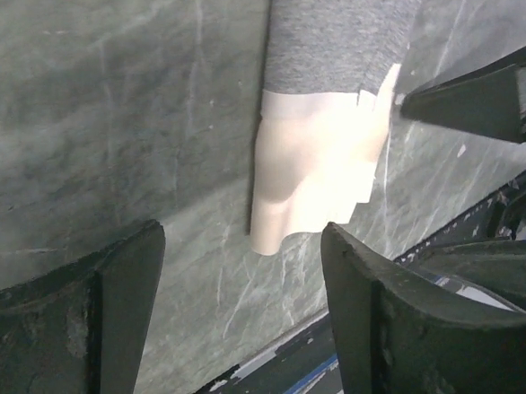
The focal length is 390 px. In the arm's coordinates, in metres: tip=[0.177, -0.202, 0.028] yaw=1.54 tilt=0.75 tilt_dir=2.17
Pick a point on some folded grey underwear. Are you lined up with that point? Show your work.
Folded grey underwear: at (338, 35)
Spot straight below the gripper: (212, 204)
Offset right in the image ≈ 0.051 m
Offset up in the image ≈ 0.066 m
Image right, in the arm's axes = (cos(yaw), sin(yaw)) = (cos(1.54), sin(1.54)) = (0.031, 1.000)
Image up, in the arm's axes = (-sin(yaw), cos(yaw)) = (-1.000, 0.031)
Move = offset right × image right + offset up × image up = 0.051 × (0.031, 1.000) + 0.066 × (-1.000, 0.031) = (-0.064, 0.053) m
New position = tip + move = (0.177, -0.202) + (-0.064, 0.053) = (0.113, -0.149) m
Distance to move = √((-0.064)² + 0.053²) = 0.083 m
Lined up (within 0.02 m)? 0.083 ≥ 0.02, so no
